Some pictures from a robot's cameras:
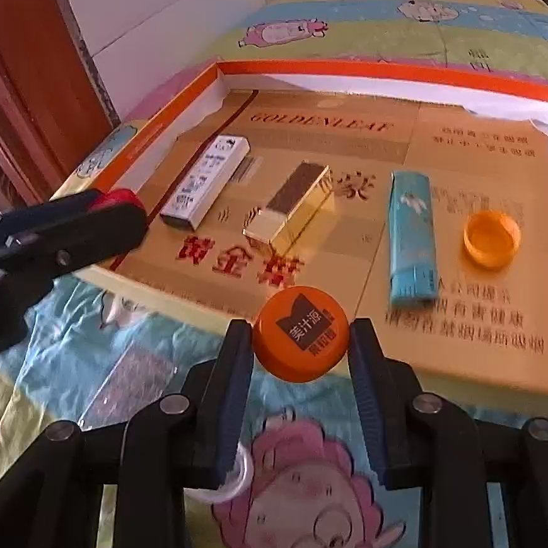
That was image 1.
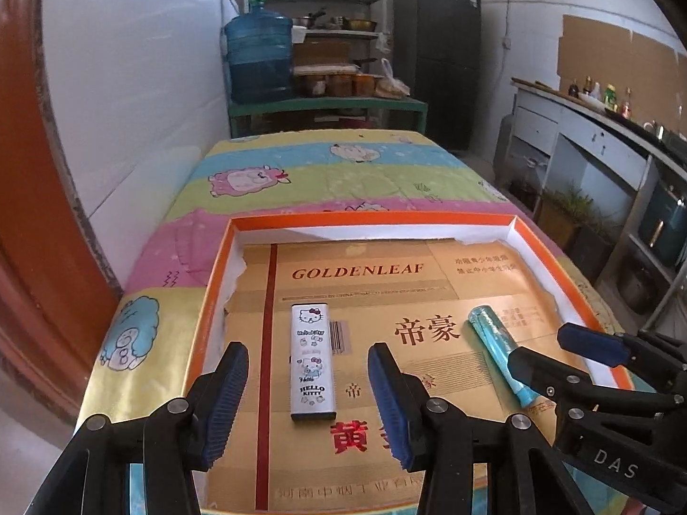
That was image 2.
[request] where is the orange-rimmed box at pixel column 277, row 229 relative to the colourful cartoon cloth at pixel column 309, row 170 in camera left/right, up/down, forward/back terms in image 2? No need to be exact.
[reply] Left 28 millimeters, down 115 millimeters and back 157 millimeters
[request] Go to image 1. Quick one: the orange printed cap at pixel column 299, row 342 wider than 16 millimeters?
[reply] Yep
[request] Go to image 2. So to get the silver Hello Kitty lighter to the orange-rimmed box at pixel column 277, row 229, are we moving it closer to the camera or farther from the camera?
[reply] Farther
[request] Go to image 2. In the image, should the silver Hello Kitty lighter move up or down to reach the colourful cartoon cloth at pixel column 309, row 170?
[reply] Up
